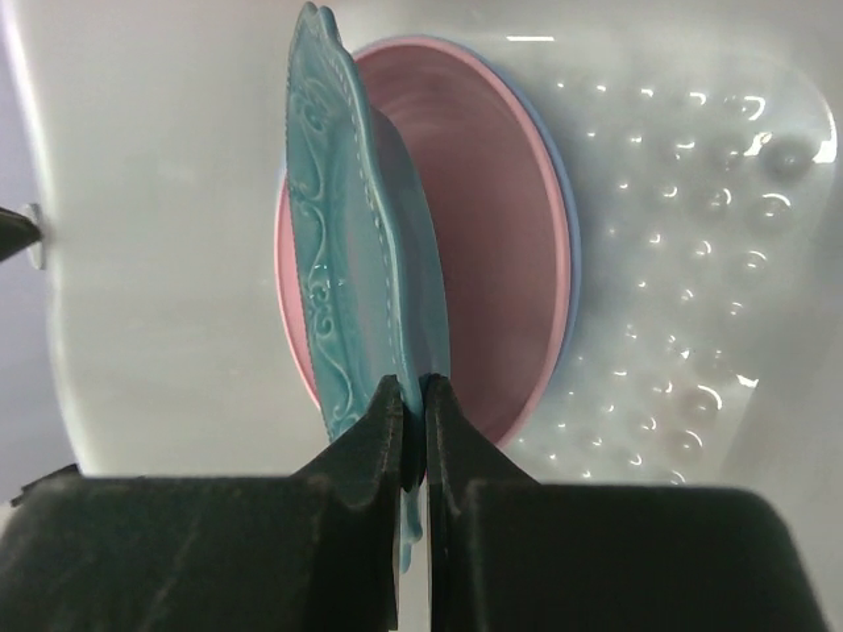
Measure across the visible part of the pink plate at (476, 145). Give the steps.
Actual size: about 15.0 cm
Edges: (432, 38), (539, 397)
Size in the image = sqrt((539 - 432)^2 + (397 - 38)^2) = 375 px
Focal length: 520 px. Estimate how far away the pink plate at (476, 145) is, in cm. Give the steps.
Depth = focal length * actual size / size in the image = 520 * 15.0 / 375 = 20.8 cm
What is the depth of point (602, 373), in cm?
21.8
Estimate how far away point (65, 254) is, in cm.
26.8
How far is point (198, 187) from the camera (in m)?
0.295
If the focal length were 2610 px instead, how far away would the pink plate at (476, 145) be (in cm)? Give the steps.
Depth = focal length * actual size / size in the image = 2610 * 15.0 / 375 = 104.4 cm
